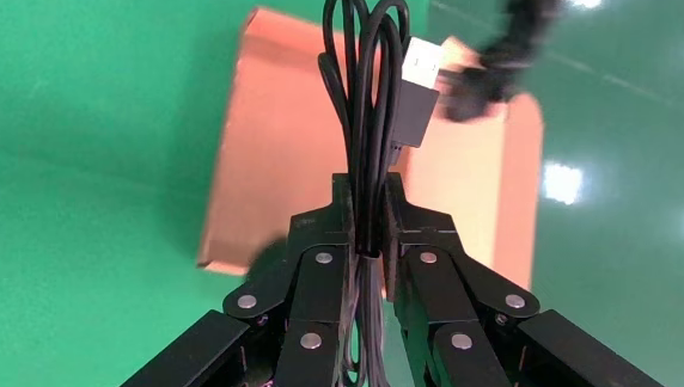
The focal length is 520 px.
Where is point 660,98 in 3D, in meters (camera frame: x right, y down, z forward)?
(0.485, -0.145, 0.791)

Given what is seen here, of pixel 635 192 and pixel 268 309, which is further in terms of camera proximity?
pixel 635 192

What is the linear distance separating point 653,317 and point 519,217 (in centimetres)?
27.8

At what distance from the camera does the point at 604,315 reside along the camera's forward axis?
695mm

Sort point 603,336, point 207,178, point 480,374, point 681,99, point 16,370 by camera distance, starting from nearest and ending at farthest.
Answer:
point 480,374 < point 16,370 < point 207,178 < point 603,336 < point 681,99

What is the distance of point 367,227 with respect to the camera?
0.486ft

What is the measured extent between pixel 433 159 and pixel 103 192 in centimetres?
34.4

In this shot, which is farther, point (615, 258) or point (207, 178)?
point (615, 258)

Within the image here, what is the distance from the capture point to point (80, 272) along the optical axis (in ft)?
1.438

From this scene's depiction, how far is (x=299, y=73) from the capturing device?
54.1 centimetres

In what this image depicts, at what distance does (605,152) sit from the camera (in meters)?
0.726

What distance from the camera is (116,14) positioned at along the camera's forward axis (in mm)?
471

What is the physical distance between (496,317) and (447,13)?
1.948 ft

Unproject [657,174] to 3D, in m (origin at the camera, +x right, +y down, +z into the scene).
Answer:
(0.465, -0.027, 0.770)

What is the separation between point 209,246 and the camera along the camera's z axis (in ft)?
1.589

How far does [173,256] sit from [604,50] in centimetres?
65.2

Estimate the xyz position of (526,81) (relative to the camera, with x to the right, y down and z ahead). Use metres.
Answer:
(0.240, -0.145, 0.677)

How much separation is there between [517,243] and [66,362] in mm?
497

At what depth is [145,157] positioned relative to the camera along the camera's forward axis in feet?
1.542

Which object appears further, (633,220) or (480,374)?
(633,220)

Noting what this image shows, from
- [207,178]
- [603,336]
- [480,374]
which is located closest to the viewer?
[480,374]

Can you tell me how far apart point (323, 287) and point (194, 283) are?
0.402 metres

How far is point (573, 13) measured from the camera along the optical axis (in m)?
0.728
